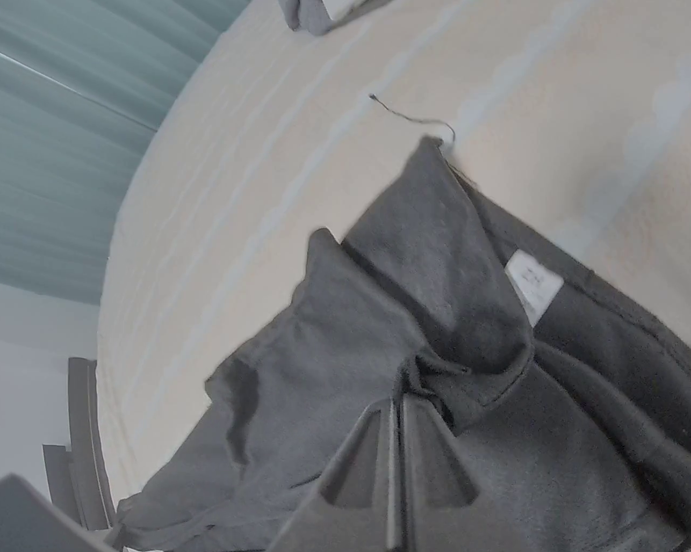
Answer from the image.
Question: How far apart are the spot at pixel (452, 150) and the spot at pixel (166, 300) in real space, point to point? Round it.
Answer: Estimated: 14 inches.

Question: Let me check the distance from the spot at pixel (623, 346) to the spot at pixel (332, 218). Round it.
Answer: They're about 6 inches apart.

Question: What's the distance to the spot at pixel (166, 300) from the camera position? Round it.
Answer: That's 13 inches.

Question: Would you say the spot at pixel (520, 25) lies more than 2 inches from where the camera is?
Answer: Yes

